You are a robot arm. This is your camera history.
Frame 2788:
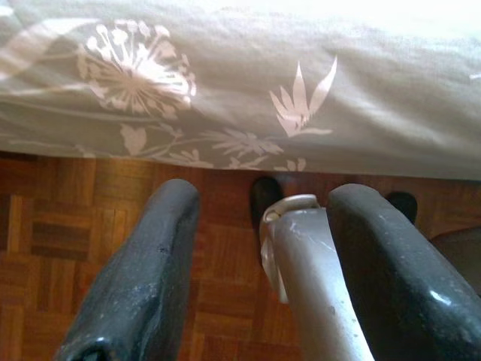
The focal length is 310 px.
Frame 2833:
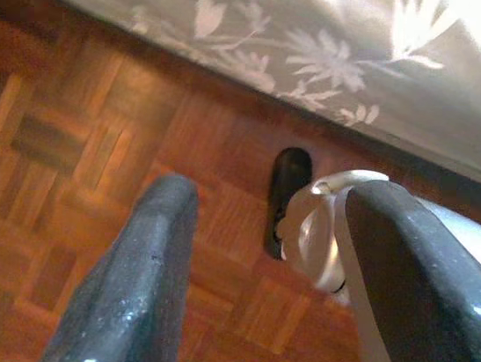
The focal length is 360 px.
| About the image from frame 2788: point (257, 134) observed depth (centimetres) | 25.4 |
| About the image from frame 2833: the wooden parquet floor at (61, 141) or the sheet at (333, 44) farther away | wooden parquet floor |
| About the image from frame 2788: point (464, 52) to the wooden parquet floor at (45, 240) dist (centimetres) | 81.4 |
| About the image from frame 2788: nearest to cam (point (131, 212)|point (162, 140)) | point (162, 140) |
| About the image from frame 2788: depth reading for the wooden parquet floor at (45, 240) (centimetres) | 69.6 |
